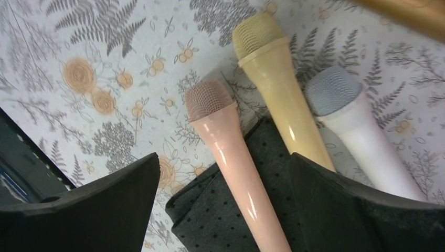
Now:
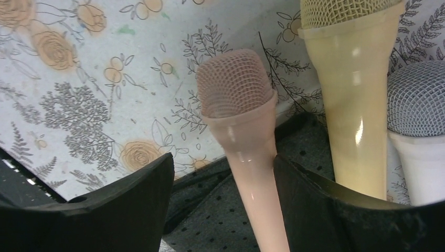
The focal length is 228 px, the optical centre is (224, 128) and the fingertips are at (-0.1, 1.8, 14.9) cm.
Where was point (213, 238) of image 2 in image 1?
[216, 234]
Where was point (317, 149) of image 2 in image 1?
[274, 140]
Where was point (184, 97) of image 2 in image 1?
[182, 120]
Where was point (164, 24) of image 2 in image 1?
[165, 76]
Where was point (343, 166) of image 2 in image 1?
[292, 146]
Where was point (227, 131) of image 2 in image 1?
[205, 127]
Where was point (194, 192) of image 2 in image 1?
[196, 192]
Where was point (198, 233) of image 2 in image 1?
[201, 227]
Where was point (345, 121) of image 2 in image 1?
[280, 111]
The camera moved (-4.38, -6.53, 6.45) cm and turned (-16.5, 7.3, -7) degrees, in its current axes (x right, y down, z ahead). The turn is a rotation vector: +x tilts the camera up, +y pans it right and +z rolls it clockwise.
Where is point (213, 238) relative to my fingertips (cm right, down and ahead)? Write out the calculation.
Same point in image 1: (216, 234)
Lens distortion: small
Corrected for the turn = (216, 234) rotated by (16.5, -7.3, 7) degrees = (180, 160)
Parallax in y = 160 − 238 = -78 px
Pixels from centre = 160 − 128 = 32 px
Depth = (focal length × move down − pixels from centre × move ahead) / parallax = (228 × (-6.53) − 32 × 6.45) / (-78) = (-1488.84 − 206.4) / (-78) = -1695.24 / (-78) = 21.7 cm
Right of the camera = (x − centre x) × depth / focal length = (213 − 224) × 21.7 / 228 = -1.0 cm
Down from the camera = (y − centre y) × depth / focal length = (238 − 128) × 21.7 / 228 = 10.5 cm
Offset = (right, down, depth) − fingertips = (-1.0, 10.5, 21.7) − (-0.1, 1.8, 14.9) = (-0.9, 8.7, 6.8) cm
Would the fingertips close on that exact spot? no
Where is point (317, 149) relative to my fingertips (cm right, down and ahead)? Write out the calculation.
Same point in image 1: (274, 140)
Lens distortion: small
Corrected for the turn = (274, 140) rotated by (16.5, -7.3, 7) degrees = (247, 78)
Parallax in y = 78 − 149 = -71 px
Pixels from centre = 78 − 128 = -50 px
Depth = (focal length × move down − pixels from centre × move ahead) / parallax = (228 × (-6.53) − (-50) × 6.45) / (-71) = (-1488.84 − (-322.5)) / (-71) = -1166.34 / (-71) = 16.4 cm
Right of the camera = (x − centre x) × depth / focal length = (317 − 224) × 16.4 / 228 = 6.7 cm
Down from the camera = (y − centre y) × depth / focal length = (149 − 128) × 16.4 / 228 = 1.5 cm
Offset = (right, down, depth) − fingertips = (6.7, 1.5, 16.4) − (-0.1, 1.8, 14.9) = (6.8, -0.3, 1.5) cm
Would the fingertips close on that exact spot? no
